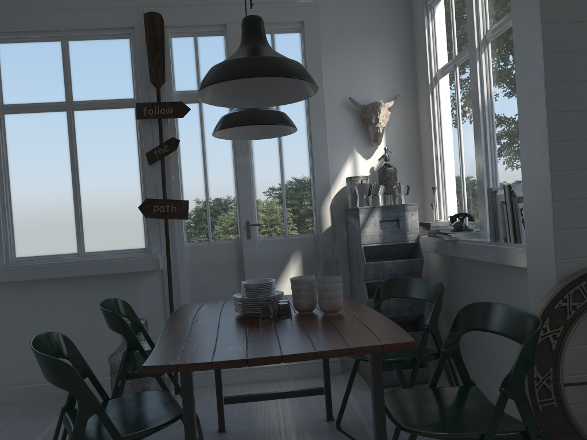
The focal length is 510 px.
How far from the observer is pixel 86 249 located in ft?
15.4

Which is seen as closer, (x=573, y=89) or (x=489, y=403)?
(x=489, y=403)

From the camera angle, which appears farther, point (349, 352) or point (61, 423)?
point (61, 423)

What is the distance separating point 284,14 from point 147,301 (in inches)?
117

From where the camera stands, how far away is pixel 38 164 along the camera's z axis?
183 inches

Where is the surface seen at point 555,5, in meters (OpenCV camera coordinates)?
(1.31, -1.12, 2.54)

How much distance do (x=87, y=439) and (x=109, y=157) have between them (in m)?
3.06

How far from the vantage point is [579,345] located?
8.44 feet

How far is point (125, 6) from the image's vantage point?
4634mm

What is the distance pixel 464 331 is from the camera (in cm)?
256

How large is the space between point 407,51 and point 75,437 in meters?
4.28

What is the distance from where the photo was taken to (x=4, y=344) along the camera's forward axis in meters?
4.58

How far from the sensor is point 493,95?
3.55m

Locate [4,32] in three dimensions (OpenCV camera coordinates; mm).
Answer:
(-2592, -1769, 4564)

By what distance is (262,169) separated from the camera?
4825 millimetres

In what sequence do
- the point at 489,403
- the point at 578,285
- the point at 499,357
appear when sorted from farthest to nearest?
1. the point at 499,357
2. the point at 578,285
3. the point at 489,403

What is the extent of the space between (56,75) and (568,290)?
447 cm

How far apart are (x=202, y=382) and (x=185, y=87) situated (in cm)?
272

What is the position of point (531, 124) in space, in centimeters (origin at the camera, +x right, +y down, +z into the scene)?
(126, -55, 269)

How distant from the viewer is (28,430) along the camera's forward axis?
3.85 m

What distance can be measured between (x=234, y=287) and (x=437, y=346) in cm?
222

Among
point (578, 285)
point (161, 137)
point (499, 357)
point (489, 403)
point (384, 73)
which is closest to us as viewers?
point (489, 403)

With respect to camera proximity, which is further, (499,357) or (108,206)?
(108,206)
